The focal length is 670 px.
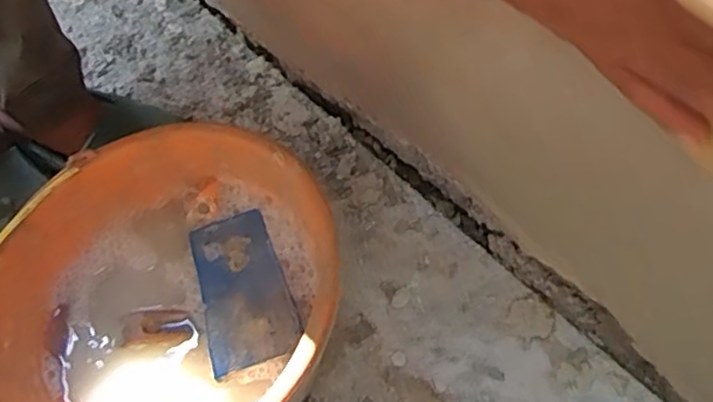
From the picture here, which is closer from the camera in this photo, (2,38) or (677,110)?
(677,110)

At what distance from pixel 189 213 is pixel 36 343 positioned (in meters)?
0.160

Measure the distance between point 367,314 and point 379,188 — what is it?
132 millimetres

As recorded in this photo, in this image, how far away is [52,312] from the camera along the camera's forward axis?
1.855 ft

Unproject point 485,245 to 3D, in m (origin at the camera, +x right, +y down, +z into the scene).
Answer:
(0.127, 0.044, 0.664)

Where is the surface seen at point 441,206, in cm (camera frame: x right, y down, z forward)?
(8.7, 0.6, 68.6)

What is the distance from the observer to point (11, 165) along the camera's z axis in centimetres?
72.0

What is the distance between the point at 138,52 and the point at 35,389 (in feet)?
1.489

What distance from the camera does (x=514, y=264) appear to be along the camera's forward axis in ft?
2.084

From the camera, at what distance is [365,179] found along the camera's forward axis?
70.8 cm

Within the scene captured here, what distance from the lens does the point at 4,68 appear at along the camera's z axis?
64.9 cm

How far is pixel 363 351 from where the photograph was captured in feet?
2.141

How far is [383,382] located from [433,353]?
0.179 feet

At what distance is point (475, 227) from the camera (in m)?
0.672

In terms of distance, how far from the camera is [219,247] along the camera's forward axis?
23.16 inches

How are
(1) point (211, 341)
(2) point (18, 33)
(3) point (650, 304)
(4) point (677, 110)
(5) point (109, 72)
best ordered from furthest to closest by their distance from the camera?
(5) point (109, 72), (2) point (18, 33), (1) point (211, 341), (3) point (650, 304), (4) point (677, 110)

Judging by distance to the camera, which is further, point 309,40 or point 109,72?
point 109,72

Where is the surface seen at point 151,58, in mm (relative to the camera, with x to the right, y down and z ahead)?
(-253, -176, 828)

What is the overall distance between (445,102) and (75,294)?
0.349 m

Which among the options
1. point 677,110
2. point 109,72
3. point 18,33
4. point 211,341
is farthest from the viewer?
point 109,72

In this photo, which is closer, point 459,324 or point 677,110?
point 677,110

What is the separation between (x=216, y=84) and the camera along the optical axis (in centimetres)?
79.5

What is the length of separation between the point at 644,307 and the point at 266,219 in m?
0.317
